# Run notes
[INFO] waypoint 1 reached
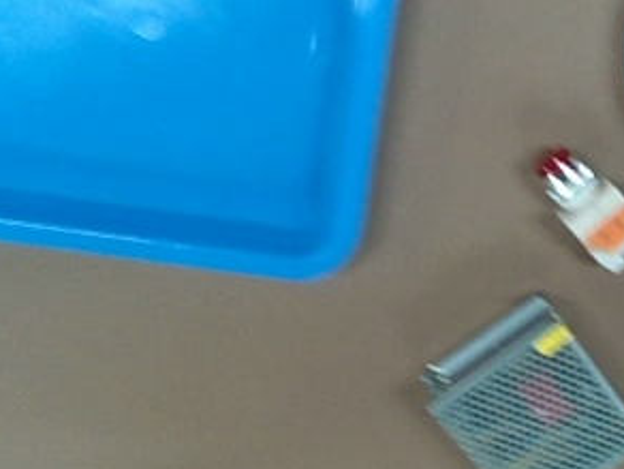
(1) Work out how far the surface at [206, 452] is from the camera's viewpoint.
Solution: The depth is 57.0 cm.
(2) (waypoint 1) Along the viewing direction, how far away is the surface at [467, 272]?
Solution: Depth: 52.5 cm.
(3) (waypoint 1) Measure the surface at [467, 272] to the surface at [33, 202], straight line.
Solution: ~26.5 cm
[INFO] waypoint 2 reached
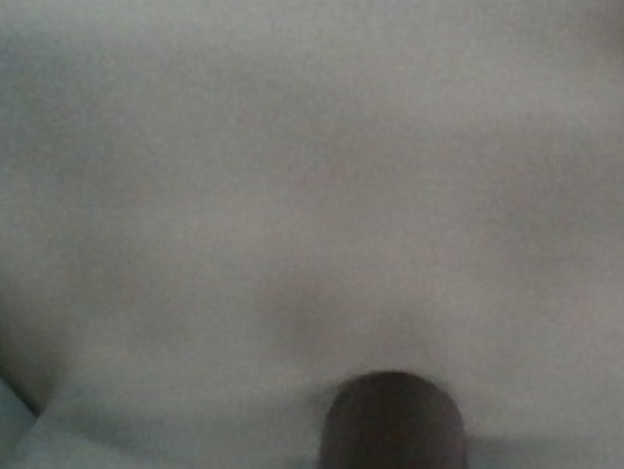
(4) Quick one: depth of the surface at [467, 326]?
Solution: Roughly 16.3 cm.
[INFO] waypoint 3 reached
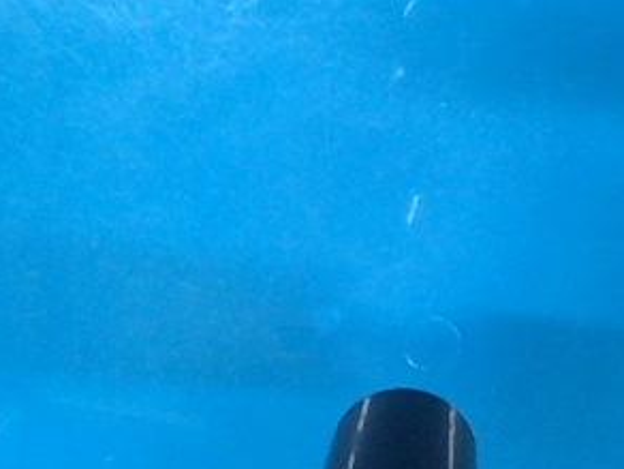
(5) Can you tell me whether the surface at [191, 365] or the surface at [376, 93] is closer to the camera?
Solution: The surface at [376, 93], it seems.
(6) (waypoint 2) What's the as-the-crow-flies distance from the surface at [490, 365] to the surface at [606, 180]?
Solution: I get 4.4 cm.
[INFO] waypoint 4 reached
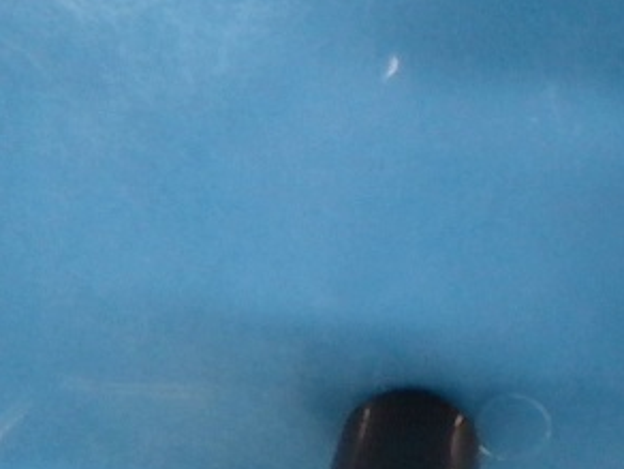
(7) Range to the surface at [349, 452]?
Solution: About 15.5 cm from the camera.
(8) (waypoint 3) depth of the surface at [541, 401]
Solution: Roughly 22.5 cm.
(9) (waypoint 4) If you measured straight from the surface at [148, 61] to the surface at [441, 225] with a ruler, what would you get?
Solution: About 6.1 cm, straight-line.
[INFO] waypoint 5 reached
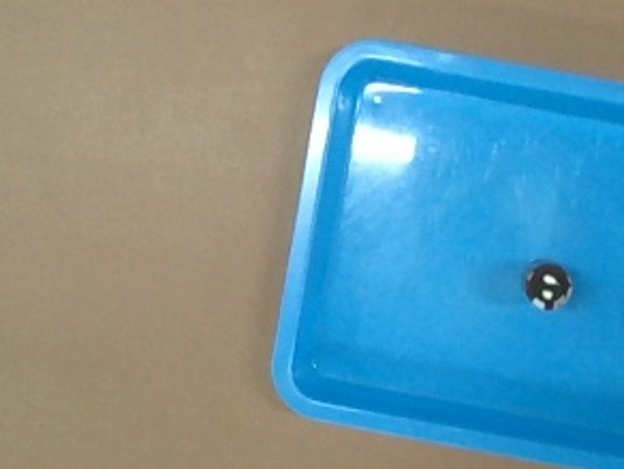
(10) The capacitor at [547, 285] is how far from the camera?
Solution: Its depth is about 52.6 cm.
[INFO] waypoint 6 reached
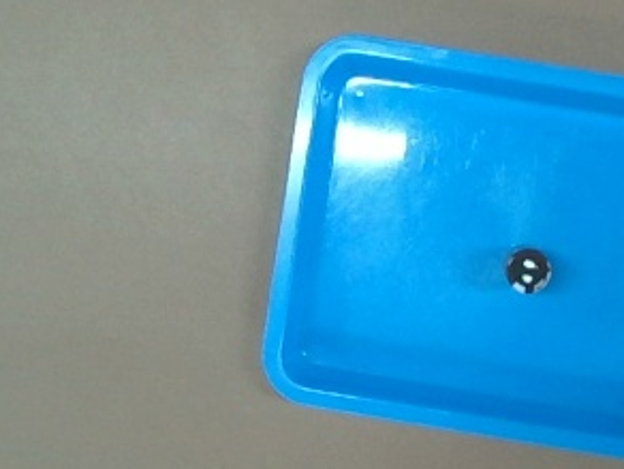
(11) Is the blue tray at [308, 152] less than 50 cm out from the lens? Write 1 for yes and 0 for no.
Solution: 0
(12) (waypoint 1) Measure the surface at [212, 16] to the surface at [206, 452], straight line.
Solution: Estimated: 28.2 cm.
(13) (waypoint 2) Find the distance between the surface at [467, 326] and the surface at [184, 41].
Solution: Looks like 7.5 cm.
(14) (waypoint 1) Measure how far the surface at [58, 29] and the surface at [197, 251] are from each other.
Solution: They're about 14.8 cm apart.
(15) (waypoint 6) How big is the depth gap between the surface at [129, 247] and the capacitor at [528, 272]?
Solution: That's about 10.5 cm.
